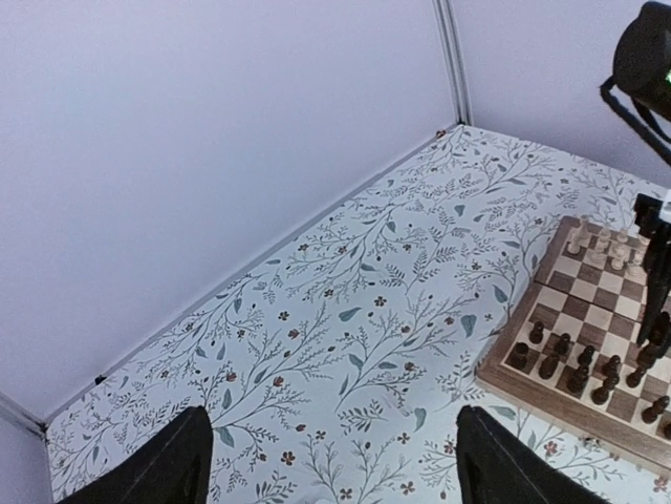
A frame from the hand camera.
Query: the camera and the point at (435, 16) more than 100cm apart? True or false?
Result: False.
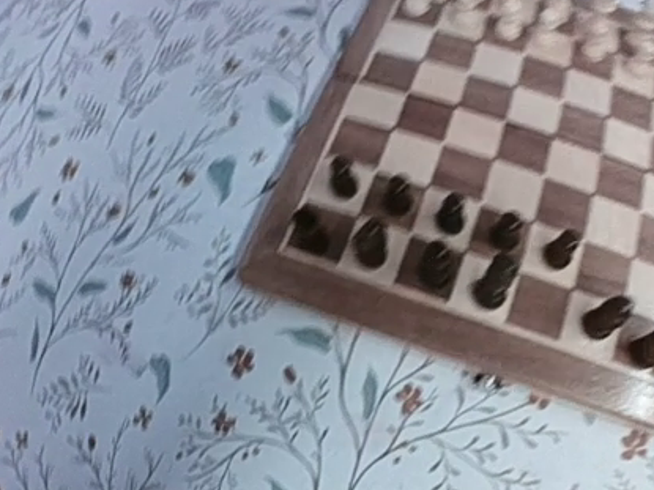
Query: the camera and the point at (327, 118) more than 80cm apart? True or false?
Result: False.
